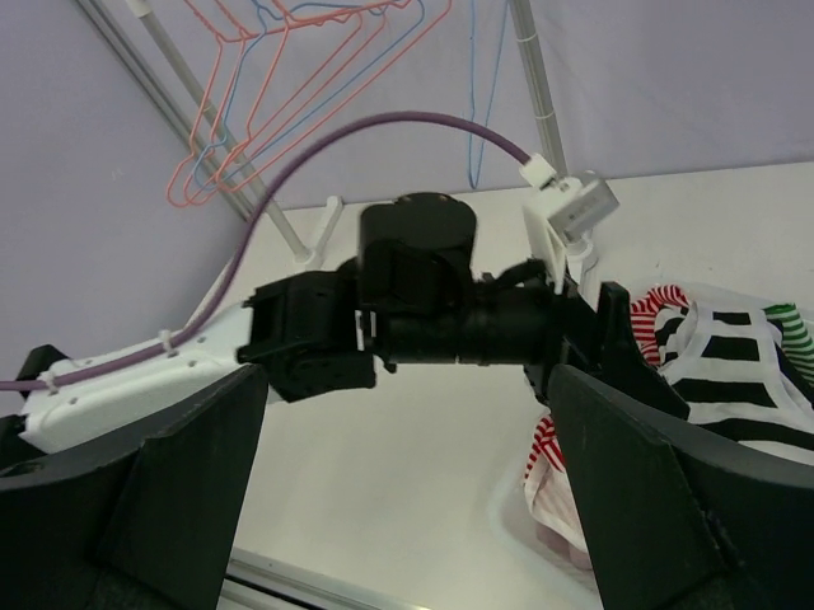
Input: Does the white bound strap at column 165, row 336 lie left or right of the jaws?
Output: Left
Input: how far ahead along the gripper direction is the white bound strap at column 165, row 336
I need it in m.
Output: 0.129 meters
